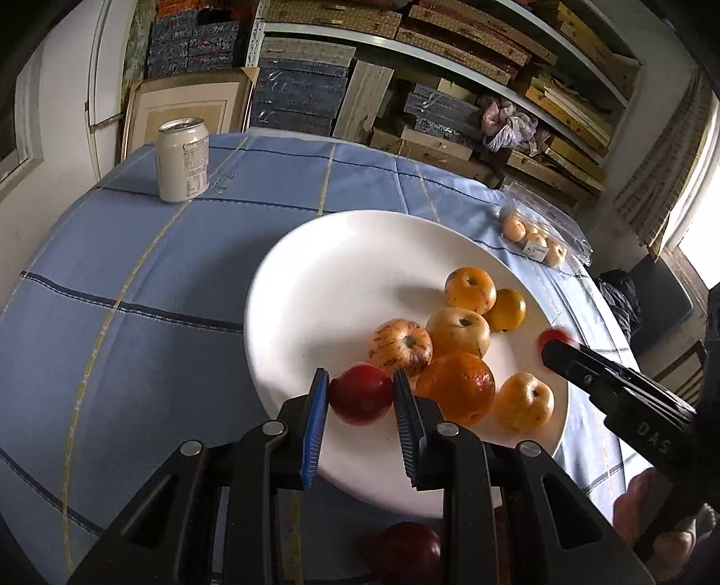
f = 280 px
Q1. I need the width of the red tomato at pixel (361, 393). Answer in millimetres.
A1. 28

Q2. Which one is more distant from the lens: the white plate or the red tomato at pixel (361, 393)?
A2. white plate

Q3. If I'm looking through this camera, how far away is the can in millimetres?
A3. 198

